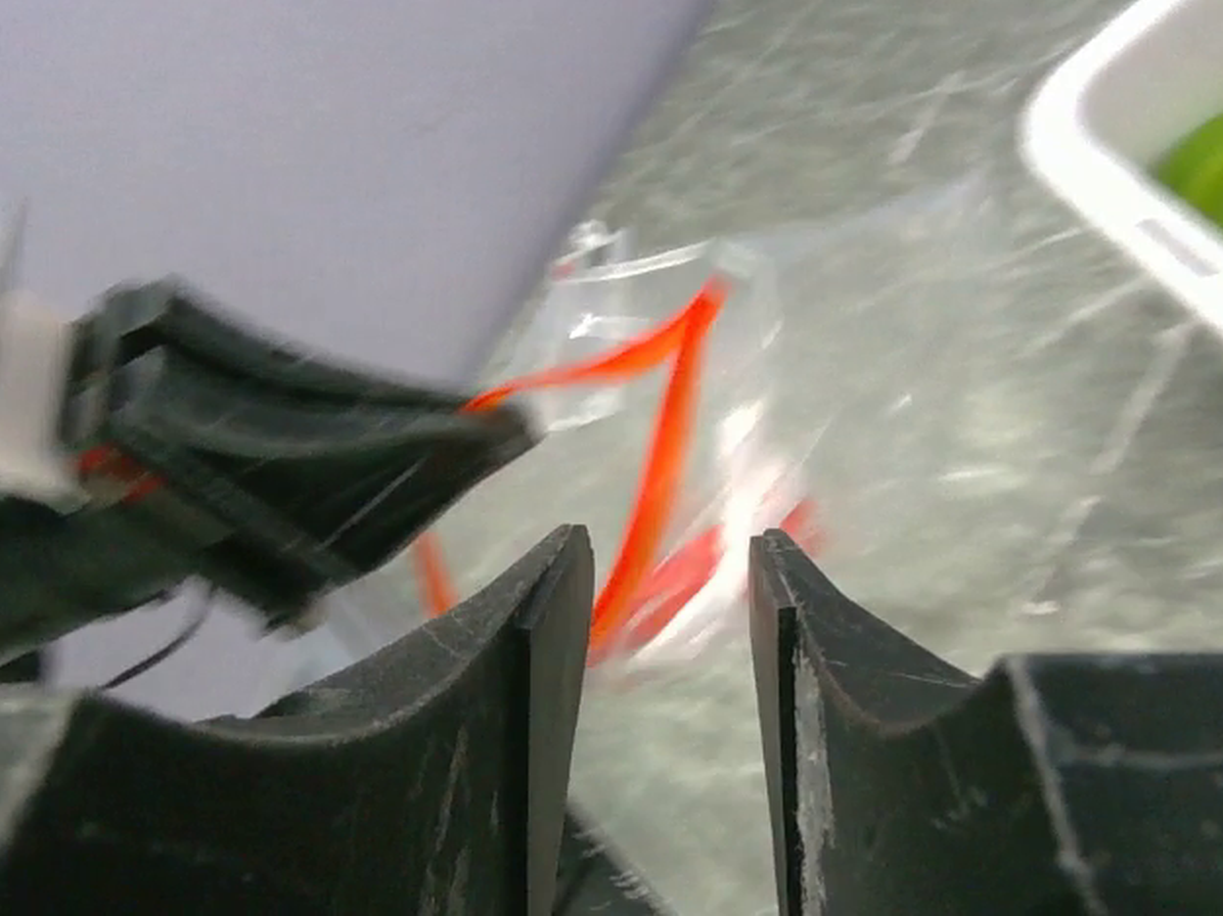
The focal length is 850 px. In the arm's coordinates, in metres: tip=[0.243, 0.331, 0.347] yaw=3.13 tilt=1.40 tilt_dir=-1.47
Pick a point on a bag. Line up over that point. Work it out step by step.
Bag: pixel (775, 349)
Where the gripper would land: (1079, 768)
Gap right in the picture ≈ -0.141 m
Gap up in the picture ≈ 0.280 m
Picture right, in the arm's axes = (cos(yaw), sin(yaw)) = (cos(3.13), sin(3.13)) = (-1.000, 0.012)
Picture up, in the arm's axes = (-sin(yaw), cos(yaw)) = (-0.012, -1.000)
Move = gap right × picture right + gap up × picture up = -0.141 × (-1.000, 0.012) + 0.280 × (-0.012, -1.000) = (0.138, -0.282) m
Target = tip + move = (0.243, 0.331) + (0.138, -0.282) = (0.381, 0.049) m
Distance to move = √(0.138² + (-0.282)²) = 0.314 m
Already lined up (within 0.02 m)? 0.314 ≥ 0.02, so no
